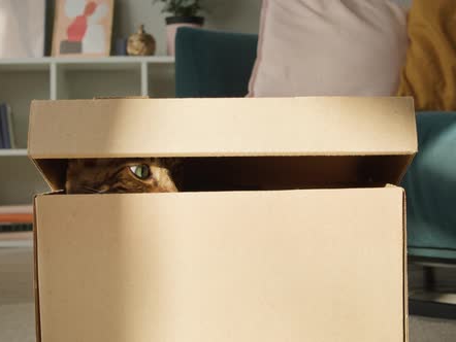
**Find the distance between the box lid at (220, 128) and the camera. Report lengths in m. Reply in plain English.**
The camera is separated from the box lid at (220, 128) by 1.030 m.

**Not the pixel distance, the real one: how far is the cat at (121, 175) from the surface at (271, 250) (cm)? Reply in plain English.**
The cat at (121, 175) and the surface at (271, 250) are 19.6 cm apart.

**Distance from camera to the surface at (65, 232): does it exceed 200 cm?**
no

